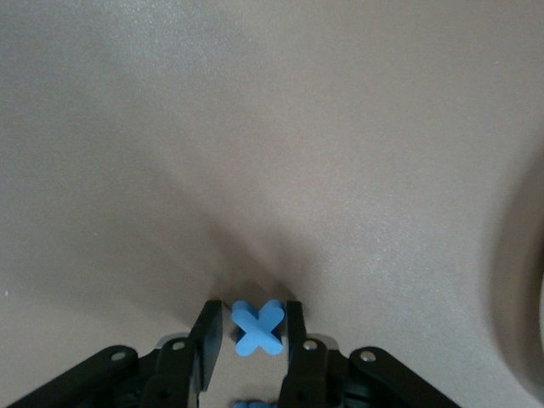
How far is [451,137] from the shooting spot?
0.15 m

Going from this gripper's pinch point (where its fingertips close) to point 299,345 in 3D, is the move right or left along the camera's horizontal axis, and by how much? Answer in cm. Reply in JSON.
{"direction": "right", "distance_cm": 1.9}

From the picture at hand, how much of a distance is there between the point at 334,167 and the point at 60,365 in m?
0.16

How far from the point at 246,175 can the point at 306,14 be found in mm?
71

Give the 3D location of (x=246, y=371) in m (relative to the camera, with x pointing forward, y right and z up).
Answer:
(0.162, -0.014, -0.081)

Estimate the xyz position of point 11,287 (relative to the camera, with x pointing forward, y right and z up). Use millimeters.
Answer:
(150, -121, -37)

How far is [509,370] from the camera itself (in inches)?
6.60

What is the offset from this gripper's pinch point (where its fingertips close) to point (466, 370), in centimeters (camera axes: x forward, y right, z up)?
(0.3, 10.8, -2.1)

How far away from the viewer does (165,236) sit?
0.488 ft

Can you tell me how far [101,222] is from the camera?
14.7 centimetres

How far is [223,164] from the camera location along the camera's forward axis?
0.14 m

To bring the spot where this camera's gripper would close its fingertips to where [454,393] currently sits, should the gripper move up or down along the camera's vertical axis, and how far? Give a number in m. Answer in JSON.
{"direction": "down", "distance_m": 0.034}

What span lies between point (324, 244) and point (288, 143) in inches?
1.92

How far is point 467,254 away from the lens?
0.511 ft

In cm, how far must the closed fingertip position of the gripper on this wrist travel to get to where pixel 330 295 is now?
4.3

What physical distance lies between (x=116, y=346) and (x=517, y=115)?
0.19 metres

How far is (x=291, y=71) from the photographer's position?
139mm

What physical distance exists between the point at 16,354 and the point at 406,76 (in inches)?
8.65

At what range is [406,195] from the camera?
0.15 meters

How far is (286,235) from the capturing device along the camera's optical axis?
5.94 inches

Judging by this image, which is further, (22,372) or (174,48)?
(22,372)

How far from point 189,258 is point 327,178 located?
0.239 feet

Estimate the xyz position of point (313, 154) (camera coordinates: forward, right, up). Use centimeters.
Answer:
(14.5, 1.7, 2.3)

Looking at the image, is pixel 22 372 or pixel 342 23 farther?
pixel 22 372
